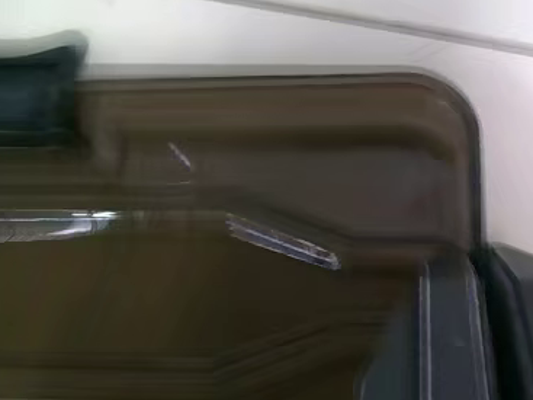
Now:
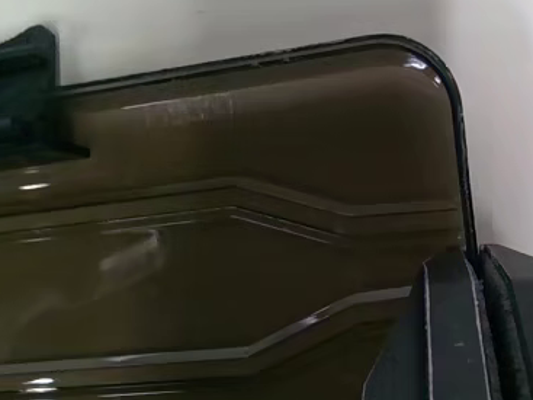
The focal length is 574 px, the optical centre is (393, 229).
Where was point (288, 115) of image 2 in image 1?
moved
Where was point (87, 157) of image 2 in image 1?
moved
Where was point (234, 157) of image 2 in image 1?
moved
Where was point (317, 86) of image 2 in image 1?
moved
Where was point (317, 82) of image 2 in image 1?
moved
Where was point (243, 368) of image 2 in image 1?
moved
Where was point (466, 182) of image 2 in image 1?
moved
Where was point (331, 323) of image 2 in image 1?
moved
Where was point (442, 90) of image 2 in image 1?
moved
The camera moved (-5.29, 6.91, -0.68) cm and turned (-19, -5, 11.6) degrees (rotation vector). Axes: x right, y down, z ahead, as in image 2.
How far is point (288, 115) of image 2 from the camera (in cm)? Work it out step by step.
In image 1: it moved, so can't triangulate
Depth by eye ~ 10.5 cm
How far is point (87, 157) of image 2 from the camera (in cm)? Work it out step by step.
In image 1: it moved, so can't triangulate
Depth by eye ~ 11.2 cm
